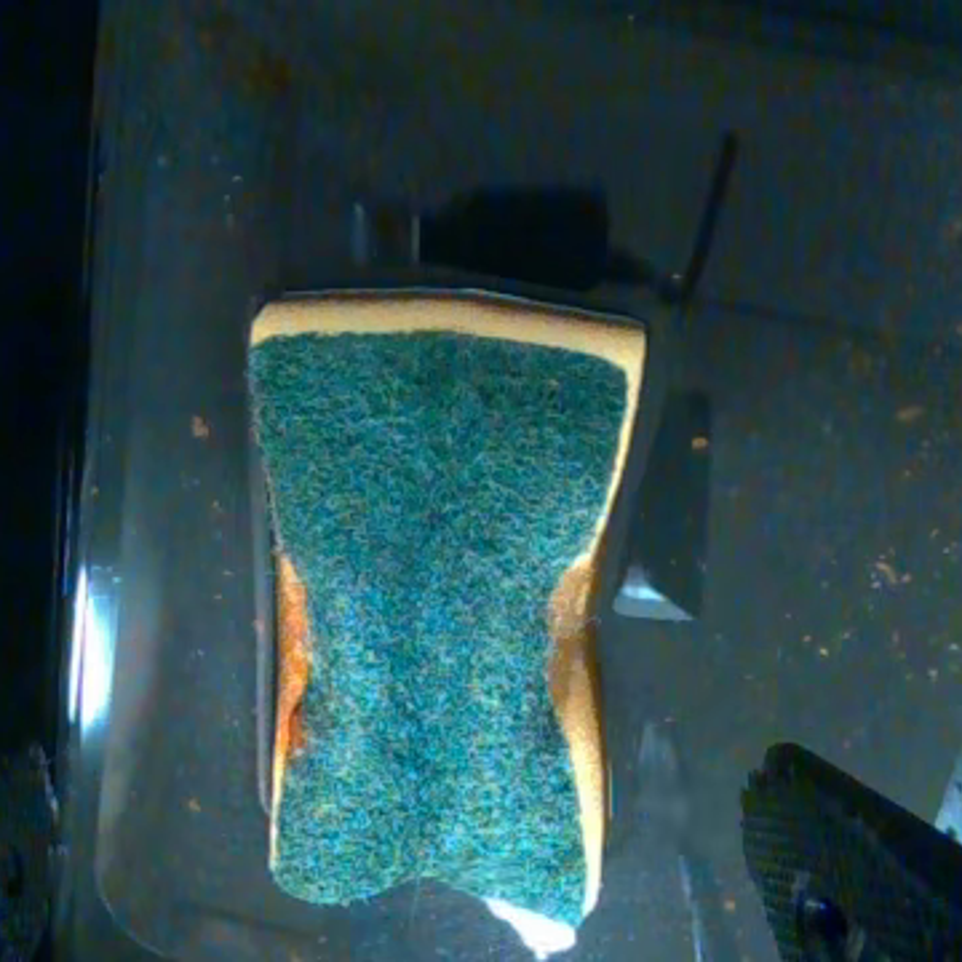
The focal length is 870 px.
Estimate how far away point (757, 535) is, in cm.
14.4
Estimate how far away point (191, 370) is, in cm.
14.8
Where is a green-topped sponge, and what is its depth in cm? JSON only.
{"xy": [434, 615], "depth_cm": 12.1}
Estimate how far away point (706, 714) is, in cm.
15.3
